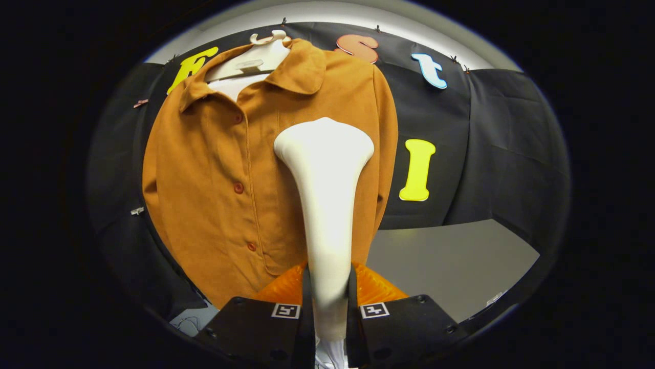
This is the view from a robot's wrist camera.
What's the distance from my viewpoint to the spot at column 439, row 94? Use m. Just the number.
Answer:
0.557
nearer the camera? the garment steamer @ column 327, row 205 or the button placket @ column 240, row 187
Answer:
garment steamer
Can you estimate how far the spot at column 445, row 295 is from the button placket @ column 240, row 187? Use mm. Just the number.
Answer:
353
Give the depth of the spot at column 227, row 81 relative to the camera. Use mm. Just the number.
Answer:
152
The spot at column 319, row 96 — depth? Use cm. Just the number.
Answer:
17.6
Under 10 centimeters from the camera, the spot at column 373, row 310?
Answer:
yes
